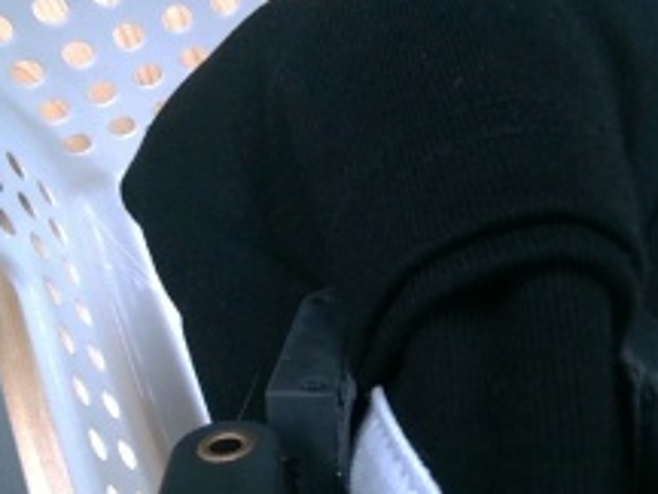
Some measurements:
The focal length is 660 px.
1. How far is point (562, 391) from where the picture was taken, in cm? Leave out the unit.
6.8
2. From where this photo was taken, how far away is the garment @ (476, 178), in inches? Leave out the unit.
3.1
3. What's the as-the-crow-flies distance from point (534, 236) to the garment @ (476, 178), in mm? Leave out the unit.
10
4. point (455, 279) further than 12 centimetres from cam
No
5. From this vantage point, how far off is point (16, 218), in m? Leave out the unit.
0.191
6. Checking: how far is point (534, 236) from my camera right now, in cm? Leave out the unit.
7.6
